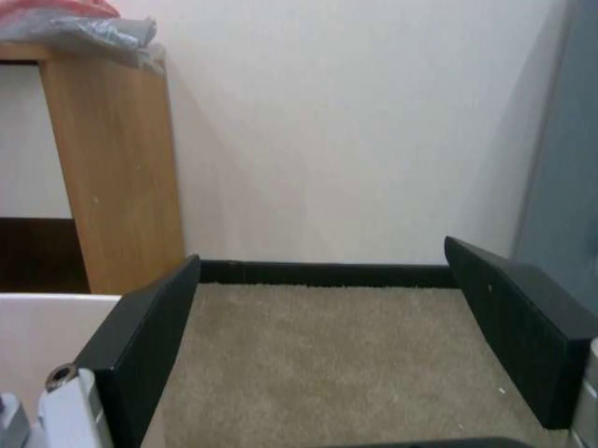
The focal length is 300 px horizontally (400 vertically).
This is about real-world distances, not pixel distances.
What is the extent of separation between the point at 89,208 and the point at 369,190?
22.10 inches

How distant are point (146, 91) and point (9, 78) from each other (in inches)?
9.16

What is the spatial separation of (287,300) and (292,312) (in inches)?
1.43

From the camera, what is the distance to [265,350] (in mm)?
650

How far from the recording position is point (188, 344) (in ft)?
2.158

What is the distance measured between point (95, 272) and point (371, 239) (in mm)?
587

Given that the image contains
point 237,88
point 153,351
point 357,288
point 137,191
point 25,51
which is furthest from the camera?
point 357,288

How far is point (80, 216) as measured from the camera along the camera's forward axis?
41.4cm

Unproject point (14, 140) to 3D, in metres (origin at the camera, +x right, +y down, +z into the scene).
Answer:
(-0.364, -0.081, 0.379)

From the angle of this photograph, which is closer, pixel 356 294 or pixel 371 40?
pixel 371 40

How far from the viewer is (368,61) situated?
0.649 meters

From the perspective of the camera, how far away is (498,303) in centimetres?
9.3

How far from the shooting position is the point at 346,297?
2.550 feet

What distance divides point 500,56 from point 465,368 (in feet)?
1.640

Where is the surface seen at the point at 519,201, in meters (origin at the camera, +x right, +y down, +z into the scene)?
(0.535, -0.044, 0.732)

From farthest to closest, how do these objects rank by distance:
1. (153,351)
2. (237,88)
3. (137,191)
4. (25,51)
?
(237,88) → (137,191) → (25,51) → (153,351)

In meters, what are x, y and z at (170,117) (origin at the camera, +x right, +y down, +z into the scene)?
(-0.296, -0.187, 0.689)

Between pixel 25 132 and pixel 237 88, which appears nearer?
pixel 25 132

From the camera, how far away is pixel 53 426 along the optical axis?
0.062m

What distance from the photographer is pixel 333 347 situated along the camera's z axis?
0.659 meters

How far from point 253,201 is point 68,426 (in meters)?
0.694

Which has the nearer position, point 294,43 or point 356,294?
point 294,43

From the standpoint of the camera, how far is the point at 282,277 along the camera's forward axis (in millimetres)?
803
